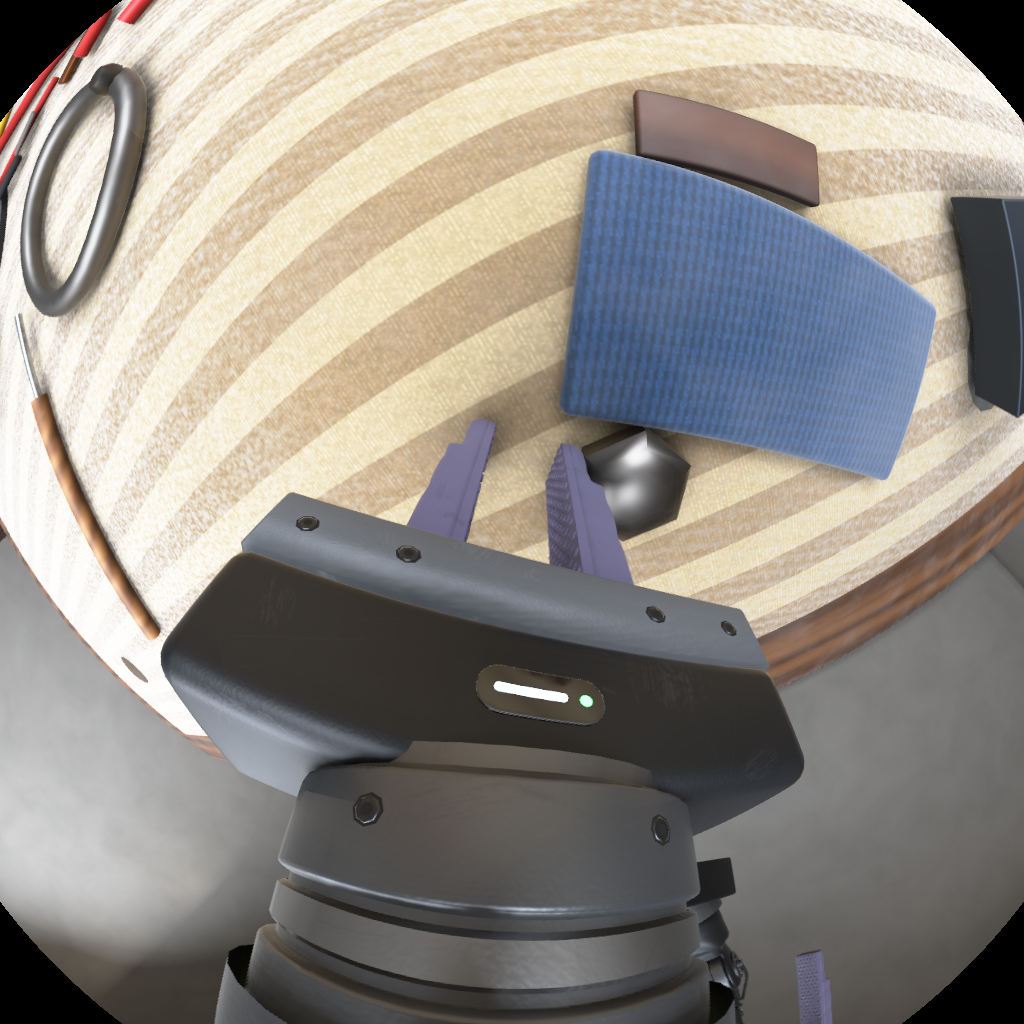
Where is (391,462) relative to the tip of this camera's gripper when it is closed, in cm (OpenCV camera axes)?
(-6.6, 0.2, 0.6)

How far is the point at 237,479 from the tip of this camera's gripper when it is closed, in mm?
176

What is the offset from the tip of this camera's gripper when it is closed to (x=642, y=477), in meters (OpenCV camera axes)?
(0.052, 0.012, -0.021)

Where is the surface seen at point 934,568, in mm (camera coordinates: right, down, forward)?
(436, 58, 224)

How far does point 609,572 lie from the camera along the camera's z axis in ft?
0.33

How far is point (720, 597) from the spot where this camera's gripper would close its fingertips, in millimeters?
164

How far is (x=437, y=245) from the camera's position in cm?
13.5

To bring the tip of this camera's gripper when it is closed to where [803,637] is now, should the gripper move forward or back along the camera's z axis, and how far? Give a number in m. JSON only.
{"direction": "forward", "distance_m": 0.085}

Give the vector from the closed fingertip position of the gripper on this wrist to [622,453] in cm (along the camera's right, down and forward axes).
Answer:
(4.4, 0.2, -2.0)

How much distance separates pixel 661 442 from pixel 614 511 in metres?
0.04

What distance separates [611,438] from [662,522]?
4.8 cm

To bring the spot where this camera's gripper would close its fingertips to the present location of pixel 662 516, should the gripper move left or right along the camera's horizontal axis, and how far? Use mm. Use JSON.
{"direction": "right", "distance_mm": 66}

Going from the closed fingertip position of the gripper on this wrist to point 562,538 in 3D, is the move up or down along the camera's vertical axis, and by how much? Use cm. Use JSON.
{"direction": "down", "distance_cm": 3.6}

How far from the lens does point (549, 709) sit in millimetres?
48

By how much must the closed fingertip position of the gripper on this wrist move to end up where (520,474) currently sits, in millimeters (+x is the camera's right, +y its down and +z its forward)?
(-1, 9, 6)

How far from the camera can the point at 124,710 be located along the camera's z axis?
115.0 cm

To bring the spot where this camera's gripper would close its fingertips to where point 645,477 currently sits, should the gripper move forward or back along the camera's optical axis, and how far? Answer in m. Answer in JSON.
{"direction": "back", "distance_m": 0.021}

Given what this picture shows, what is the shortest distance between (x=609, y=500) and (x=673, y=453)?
1.47 inches

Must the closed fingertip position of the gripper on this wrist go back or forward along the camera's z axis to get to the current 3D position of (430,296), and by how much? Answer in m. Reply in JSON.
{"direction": "back", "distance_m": 0.037}

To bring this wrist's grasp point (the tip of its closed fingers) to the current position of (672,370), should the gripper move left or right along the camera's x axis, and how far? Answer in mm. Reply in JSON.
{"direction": "right", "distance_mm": 63}
